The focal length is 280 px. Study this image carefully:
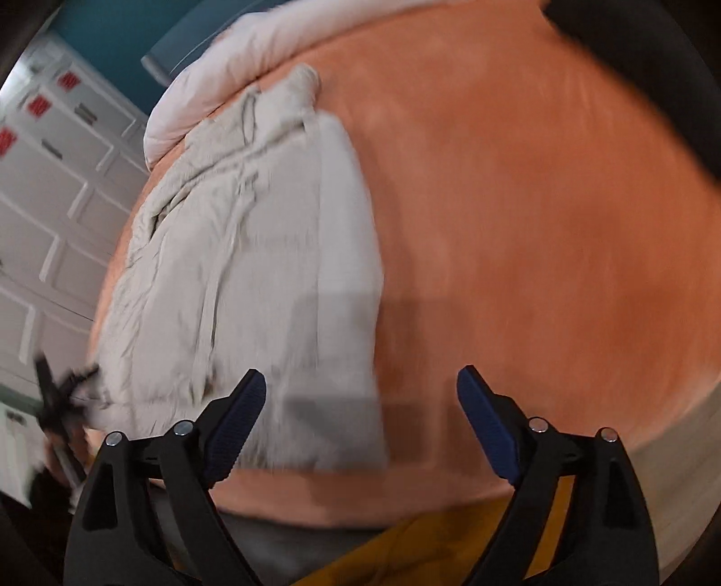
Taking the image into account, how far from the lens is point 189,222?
0.862 feet

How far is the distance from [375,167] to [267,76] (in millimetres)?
737

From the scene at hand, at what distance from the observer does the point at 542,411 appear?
0.387 ft

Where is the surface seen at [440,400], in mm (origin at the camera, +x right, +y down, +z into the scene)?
(45, 61, 146)

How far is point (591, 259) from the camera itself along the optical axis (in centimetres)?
13.1

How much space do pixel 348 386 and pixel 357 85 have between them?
1.357ft

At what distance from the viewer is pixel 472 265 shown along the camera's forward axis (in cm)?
16.6

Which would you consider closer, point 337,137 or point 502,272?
point 502,272

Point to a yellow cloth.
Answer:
(428, 550)

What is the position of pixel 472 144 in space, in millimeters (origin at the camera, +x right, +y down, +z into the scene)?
(96, -128, 200)

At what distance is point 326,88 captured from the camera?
378 millimetres

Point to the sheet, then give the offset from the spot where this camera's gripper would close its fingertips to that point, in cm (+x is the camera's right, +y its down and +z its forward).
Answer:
(518, 226), offset (10.5, -8.1, 3.2)

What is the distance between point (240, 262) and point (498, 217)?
0.197 meters

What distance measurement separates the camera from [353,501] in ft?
0.458

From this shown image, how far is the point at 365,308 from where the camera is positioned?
0.161 metres

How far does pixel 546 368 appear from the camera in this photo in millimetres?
125

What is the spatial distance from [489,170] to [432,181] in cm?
4.8

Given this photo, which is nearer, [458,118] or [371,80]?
[458,118]

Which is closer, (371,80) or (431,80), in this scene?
(431,80)
